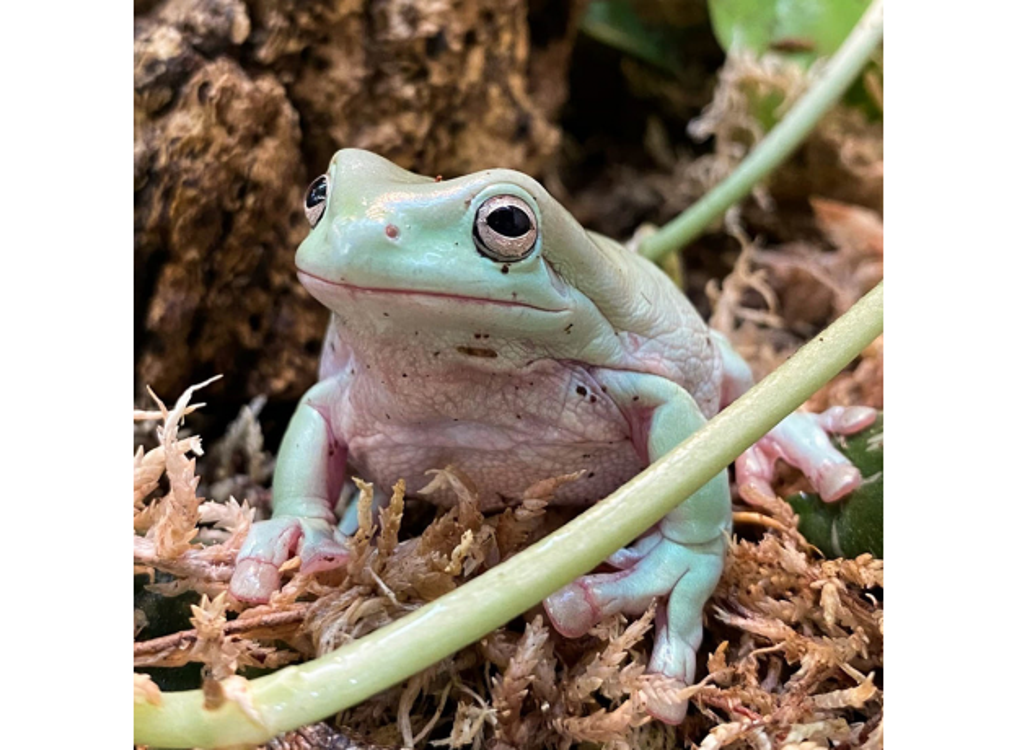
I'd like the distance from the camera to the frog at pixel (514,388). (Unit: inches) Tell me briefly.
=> In camera coordinates, the frog at pixel (514,388) has a depth of 6.3 inches.
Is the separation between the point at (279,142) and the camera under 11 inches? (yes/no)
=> yes
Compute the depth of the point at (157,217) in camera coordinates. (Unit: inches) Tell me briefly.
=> The point at (157,217) is at a depth of 7.4 inches.
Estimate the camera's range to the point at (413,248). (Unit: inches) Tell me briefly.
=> The depth of the point at (413,248) is 5.7 inches.
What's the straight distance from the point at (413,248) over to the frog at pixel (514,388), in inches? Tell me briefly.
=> The distance separating the point at (413,248) and the frog at pixel (514,388) is roughly 1.0 inches.
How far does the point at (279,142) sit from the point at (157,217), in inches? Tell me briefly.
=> The 3D distance between the point at (157,217) and the point at (279,142) comes to 1.0 inches.
